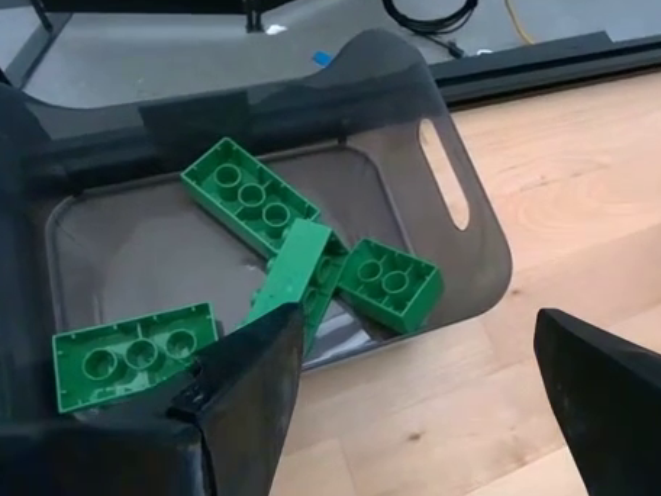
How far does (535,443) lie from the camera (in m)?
0.229

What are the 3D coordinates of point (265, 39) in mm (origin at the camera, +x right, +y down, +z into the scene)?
(-179, -589, 1361)

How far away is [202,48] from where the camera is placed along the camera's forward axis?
4.364 feet

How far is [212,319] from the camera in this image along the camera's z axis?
21.5 cm

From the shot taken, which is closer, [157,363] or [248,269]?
[157,363]

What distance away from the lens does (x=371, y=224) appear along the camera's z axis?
26.9 cm

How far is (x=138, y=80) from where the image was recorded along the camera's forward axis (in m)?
1.275

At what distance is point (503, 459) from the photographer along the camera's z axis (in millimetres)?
226

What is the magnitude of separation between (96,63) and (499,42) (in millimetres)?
1158

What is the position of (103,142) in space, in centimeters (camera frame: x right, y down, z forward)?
(-10.7, -5.0, 23.6)

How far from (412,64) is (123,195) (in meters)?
0.163

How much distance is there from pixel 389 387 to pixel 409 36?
4.530 feet

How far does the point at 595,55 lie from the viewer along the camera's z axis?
0.320 metres

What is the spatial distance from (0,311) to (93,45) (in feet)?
4.331

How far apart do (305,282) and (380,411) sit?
78 millimetres

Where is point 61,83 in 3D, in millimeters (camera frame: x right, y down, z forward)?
(-669, -412, 1252)

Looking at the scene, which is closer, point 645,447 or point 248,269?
point 645,447

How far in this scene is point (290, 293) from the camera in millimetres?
209

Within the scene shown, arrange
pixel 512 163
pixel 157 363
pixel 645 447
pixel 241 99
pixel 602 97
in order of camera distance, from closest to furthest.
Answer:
pixel 645 447
pixel 157 363
pixel 241 99
pixel 512 163
pixel 602 97

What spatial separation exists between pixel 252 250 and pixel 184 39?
127.2cm

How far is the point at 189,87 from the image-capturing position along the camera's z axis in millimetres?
1277

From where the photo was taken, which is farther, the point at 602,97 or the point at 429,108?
the point at 602,97

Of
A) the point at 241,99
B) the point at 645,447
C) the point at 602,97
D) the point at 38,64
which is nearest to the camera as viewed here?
the point at 645,447
